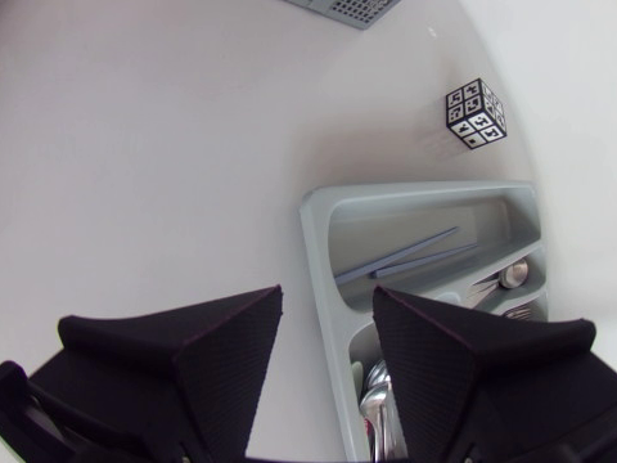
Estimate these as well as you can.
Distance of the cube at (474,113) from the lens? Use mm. about 284 mm
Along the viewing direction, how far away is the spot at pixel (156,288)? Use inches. about 6.1 in
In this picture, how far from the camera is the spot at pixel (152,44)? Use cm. about 16.6 cm
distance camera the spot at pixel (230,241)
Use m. about 0.182 m
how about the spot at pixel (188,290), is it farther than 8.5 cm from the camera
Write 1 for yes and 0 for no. 1
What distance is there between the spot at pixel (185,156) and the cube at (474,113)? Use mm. about 310 mm
